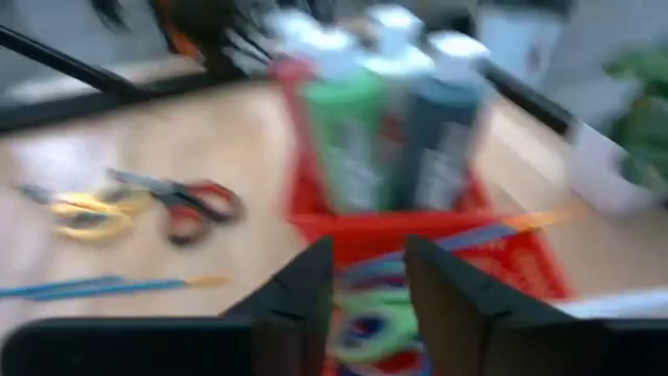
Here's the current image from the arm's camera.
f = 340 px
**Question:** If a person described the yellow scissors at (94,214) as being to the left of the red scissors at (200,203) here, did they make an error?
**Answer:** no

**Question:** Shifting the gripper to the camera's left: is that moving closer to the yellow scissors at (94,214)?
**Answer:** yes

